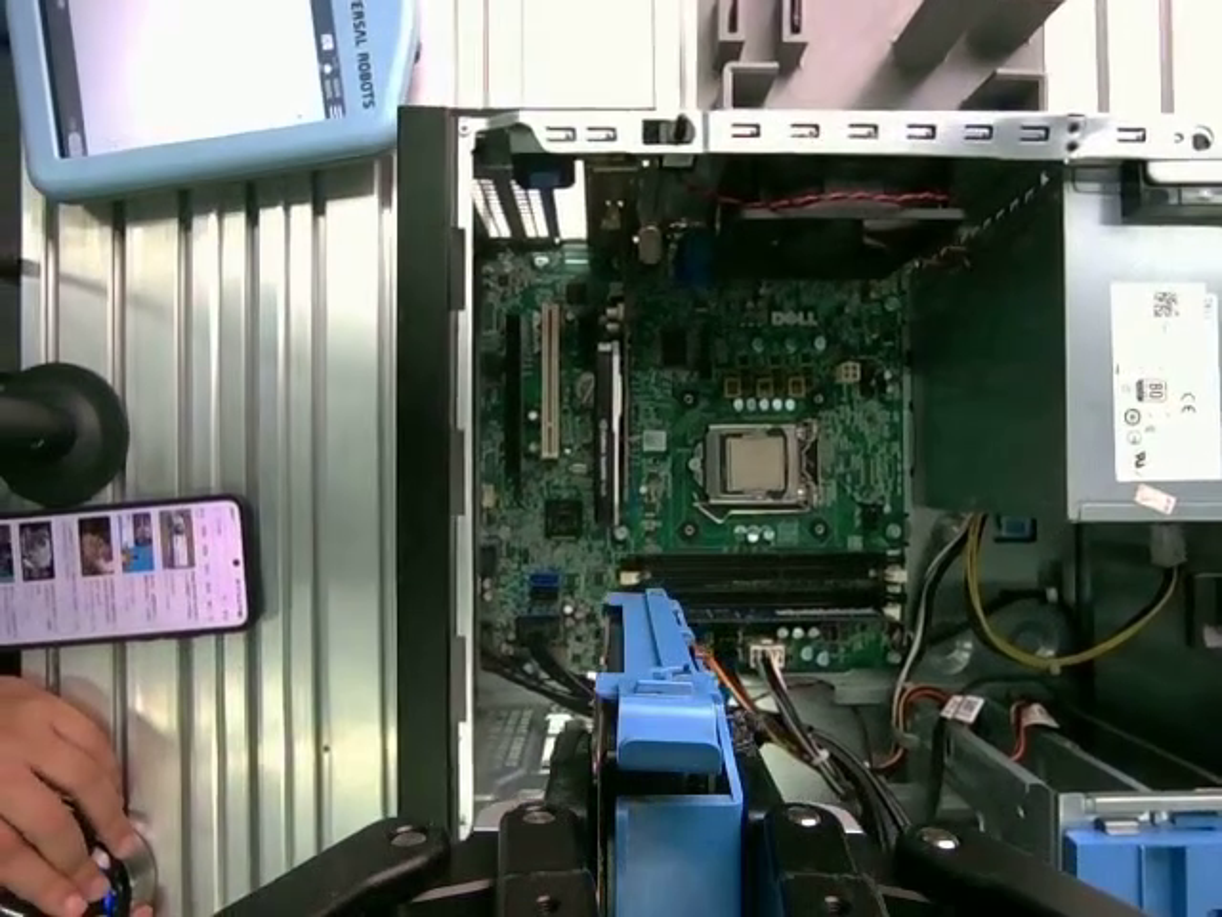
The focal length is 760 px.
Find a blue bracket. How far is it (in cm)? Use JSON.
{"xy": [676, 839], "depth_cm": 12.0}
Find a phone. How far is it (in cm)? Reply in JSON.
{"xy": [134, 572], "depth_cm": 43.1}
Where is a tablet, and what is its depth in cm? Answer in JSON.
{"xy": [142, 94], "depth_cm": 41.9}
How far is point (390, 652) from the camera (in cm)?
44.5
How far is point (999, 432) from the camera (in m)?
0.346
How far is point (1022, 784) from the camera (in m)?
0.306
